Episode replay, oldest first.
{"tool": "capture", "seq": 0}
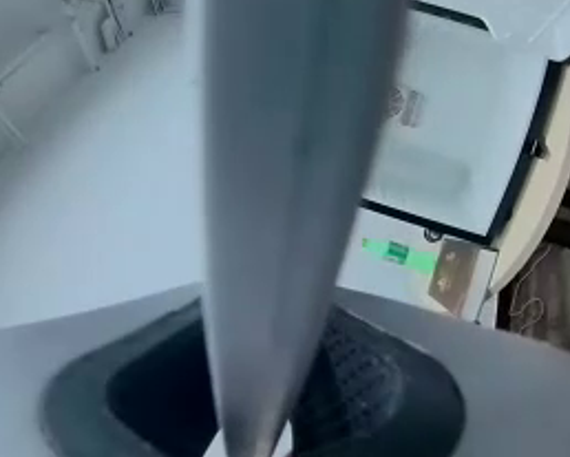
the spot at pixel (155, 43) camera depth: 2.18m
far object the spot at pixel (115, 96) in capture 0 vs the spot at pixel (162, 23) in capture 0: the spot at pixel (162, 23) in capture 0
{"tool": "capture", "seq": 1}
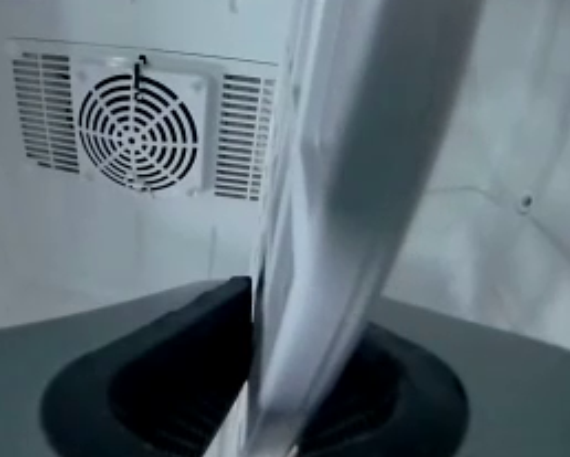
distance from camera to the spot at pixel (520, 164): 0.20m
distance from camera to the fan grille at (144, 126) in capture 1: 0.19m
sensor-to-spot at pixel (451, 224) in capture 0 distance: 0.66m
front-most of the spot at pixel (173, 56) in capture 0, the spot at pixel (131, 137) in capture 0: the spot at pixel (131, 137) in capture 0
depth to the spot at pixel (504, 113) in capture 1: 0.19m
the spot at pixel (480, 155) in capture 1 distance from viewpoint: 0.21m
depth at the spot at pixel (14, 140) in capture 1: 0.20m
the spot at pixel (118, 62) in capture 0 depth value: 2.09m
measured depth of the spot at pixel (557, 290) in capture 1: 0.17m
